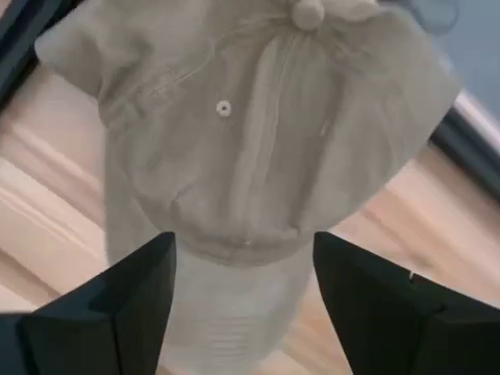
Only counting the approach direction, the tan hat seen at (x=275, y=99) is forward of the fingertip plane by 7.4 centimetres.
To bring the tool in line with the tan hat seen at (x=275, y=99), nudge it right.
